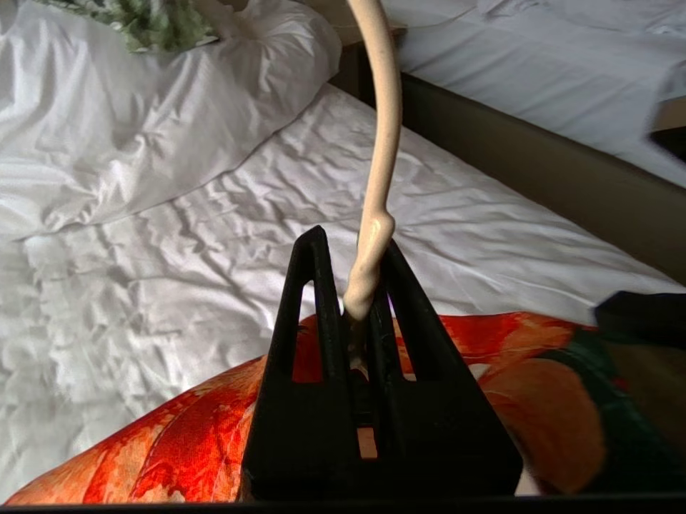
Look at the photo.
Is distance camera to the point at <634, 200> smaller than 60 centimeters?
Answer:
No
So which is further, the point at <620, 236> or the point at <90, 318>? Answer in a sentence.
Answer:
The point at <620, 236> is further away.
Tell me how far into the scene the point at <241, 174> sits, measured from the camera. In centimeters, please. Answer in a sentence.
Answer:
It's roughly 81.3 centimeters from the lens.
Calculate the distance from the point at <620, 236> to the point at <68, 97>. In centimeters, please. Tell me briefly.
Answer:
Close to 136.5 centimeters.
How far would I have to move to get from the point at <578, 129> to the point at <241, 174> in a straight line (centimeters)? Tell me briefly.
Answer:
About 94.2 centimeters.
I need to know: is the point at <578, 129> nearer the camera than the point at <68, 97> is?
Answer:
No
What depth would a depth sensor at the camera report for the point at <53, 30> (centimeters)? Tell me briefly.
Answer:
65.9 centimeters from the camera.
